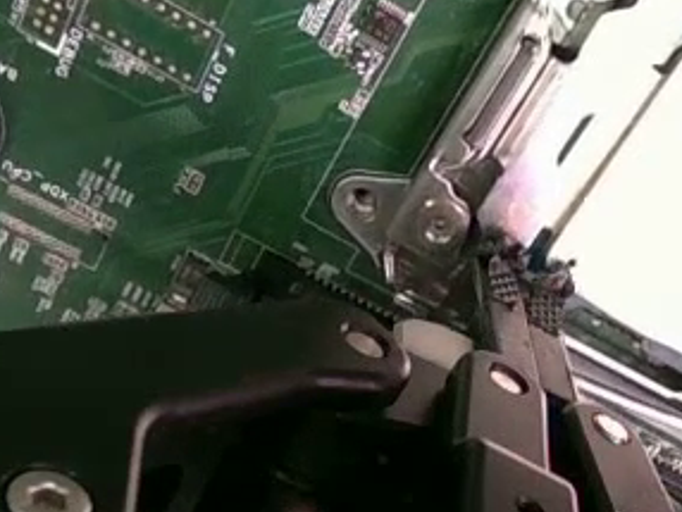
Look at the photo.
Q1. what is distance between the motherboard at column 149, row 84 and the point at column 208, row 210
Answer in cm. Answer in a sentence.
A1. Between the motherboard at column 149, row 84 and the point at column 208, row 210, the distance is 2.2 cm.

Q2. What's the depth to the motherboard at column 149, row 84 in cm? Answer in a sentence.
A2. The picture puts the motherboard at column 149, row 84 at a depth of 15.4 cm.

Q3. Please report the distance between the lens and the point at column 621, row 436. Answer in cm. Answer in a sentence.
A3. Relative to the camera, the point at column 621, row 436 sits at a depth of 12.0 cm.

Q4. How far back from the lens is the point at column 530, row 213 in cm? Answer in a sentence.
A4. The picture puts the point at column 530, row 213 at a depth of 14.7 cm.

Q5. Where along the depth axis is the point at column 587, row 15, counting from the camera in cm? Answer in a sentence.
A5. From the lens, the point at column 587, row 15 is about 13.7 cm away.

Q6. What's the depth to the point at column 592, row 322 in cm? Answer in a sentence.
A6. The estimated depth of the point at column 592, row 322 from the camera is 15.7 cm.

